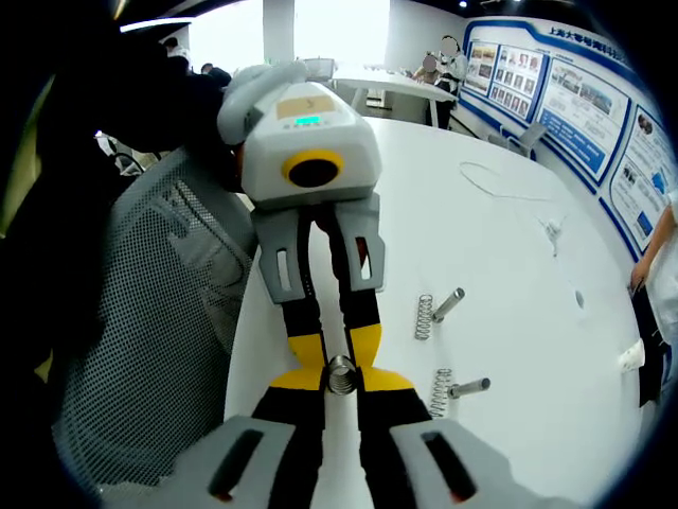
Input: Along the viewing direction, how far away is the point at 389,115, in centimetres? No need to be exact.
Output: Depth: 291 centimetres.
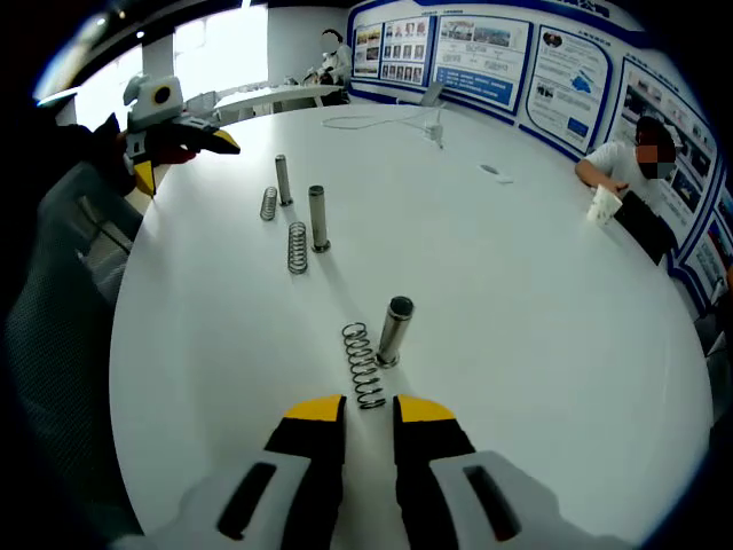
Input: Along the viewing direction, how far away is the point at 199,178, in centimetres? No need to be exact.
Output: Depth: 31 centimetres.
